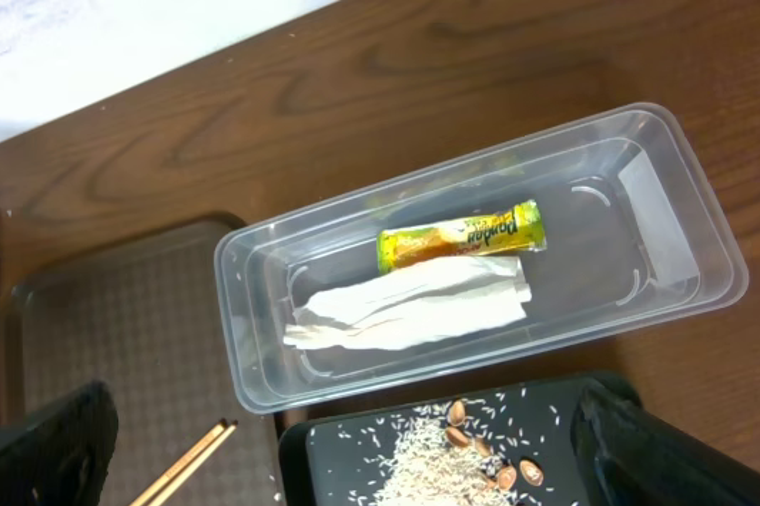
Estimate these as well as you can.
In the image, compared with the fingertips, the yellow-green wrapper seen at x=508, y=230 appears higher.
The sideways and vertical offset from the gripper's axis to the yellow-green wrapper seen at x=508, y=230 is 0.132 m to the right and 0.062 m down.
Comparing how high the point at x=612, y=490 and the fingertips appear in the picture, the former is lower.
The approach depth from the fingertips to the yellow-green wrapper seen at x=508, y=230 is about 0.268 m.
